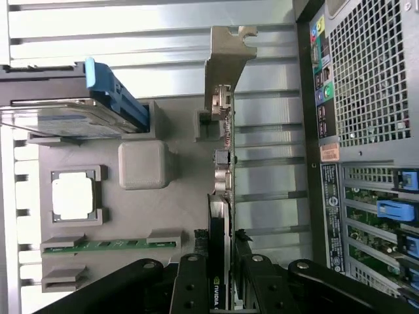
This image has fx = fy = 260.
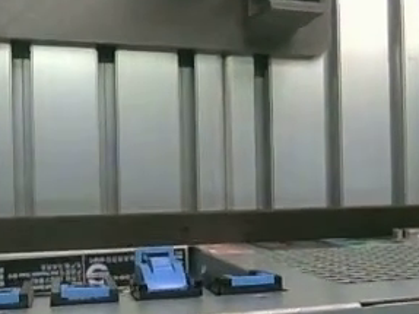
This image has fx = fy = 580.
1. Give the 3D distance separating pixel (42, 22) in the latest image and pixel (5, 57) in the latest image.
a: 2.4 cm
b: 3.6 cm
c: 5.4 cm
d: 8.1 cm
a
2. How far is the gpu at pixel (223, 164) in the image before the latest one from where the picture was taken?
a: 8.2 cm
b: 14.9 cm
b
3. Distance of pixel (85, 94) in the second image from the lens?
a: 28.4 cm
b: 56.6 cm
a
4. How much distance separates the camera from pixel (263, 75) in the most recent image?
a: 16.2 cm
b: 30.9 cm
b
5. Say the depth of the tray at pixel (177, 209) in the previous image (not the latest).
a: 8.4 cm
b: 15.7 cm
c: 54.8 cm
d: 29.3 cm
d
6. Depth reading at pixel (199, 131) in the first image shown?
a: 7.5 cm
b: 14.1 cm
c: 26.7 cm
c
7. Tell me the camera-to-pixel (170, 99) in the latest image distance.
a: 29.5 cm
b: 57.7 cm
a
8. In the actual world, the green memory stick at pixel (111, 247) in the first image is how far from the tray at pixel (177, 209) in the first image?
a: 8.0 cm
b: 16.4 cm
a
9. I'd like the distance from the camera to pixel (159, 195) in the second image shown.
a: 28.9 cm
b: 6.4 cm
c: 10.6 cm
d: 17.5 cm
a
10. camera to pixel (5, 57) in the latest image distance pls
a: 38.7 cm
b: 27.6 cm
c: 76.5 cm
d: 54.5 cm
b
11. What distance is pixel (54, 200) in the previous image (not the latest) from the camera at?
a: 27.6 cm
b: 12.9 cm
a
